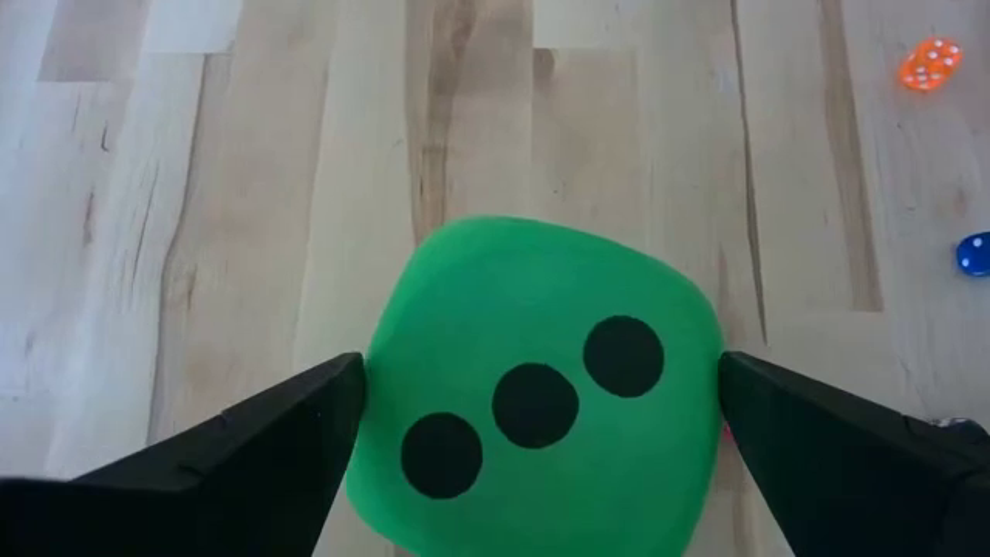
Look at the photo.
- For a viewer looking at a mirror reflection of this photo, which item sits on the right-hand side, the bright green die @ x=534, y=451 or the orange-red die @ x=930, y=64?
A: the bright green die B: the orange-red die
- A
- Viewing this image upside down (turned, not mirrored), which side of the orange-red die @ x=930, y=64 is the bright green die @ x=534, y=451 on, right or left?
A: right B: left
- A
- Comparing closeness to the camera, which of these claims is accurate: the bright green die @ x=534, y=451 is nearer or the orange-red die @ x=930, y=64 is nearer?
A: the bright green die is nearer B: the orange-red die is nearer
- A
- If the picture loses rows of pixels from its bottom, does the bright green die @ x=534, y=451 outlast the orange-red die @ x=930, y=64?
A: yes B: no
- B
